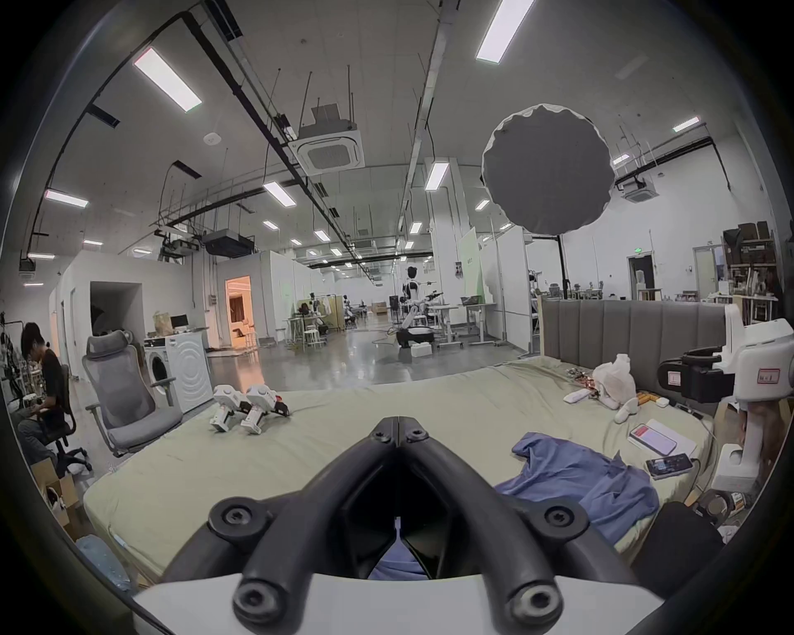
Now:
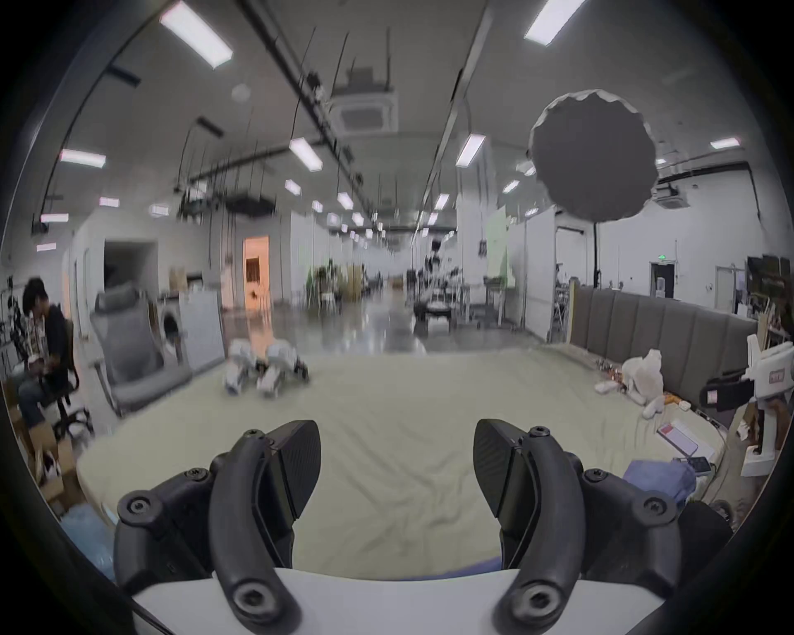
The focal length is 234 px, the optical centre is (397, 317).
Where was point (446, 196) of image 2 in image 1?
[419, 221]
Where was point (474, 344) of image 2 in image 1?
[458, 365]
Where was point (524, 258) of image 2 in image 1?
[498, 274]
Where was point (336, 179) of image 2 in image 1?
[311, 214]
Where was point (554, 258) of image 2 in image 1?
[526, 271]
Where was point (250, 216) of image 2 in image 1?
[230, 256]
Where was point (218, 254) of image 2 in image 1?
[201, 294]
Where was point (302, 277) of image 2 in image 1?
[285, 312]
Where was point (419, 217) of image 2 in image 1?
[396, 243]
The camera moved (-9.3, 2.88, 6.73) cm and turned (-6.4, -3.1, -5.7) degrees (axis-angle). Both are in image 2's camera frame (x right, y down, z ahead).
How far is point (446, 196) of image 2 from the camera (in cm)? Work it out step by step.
Same point in image 1: (419, 221)
Lens distortion: too large to triangulate
Depth ~ 674.9 cm
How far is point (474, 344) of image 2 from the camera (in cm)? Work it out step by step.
Same point in image 1: (458, 365)
Lens distortion: small
Corrected for the turn = (458, 365) rotated by (6.4, 3.1, 5.7) degrees = (467, 345)
Shift in x = 467 - 474 = -7 px, too small to triangulate
Depth ~ 297.9 cm
